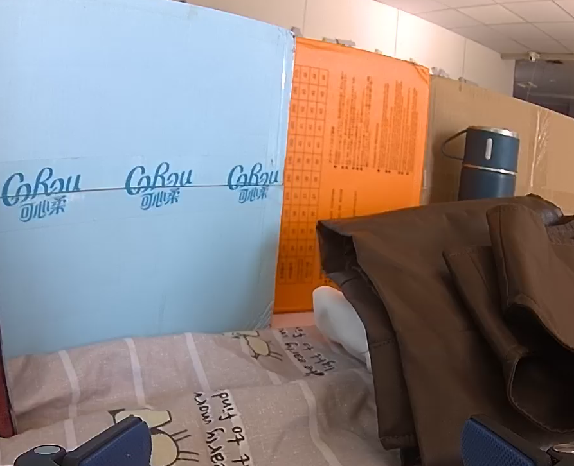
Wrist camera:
is the spot at (x=525, y=452) closer than 6 inches to the camera
Reply YES or NO.
YES
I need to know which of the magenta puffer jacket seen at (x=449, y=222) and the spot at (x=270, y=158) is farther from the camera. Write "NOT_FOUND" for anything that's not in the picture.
NOT_FOUND
What's the depth to the spot at (x=22, y=65)? Measure in inches.
approx. 10.1 inches
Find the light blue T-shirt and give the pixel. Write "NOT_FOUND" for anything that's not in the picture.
NOT_FOUND
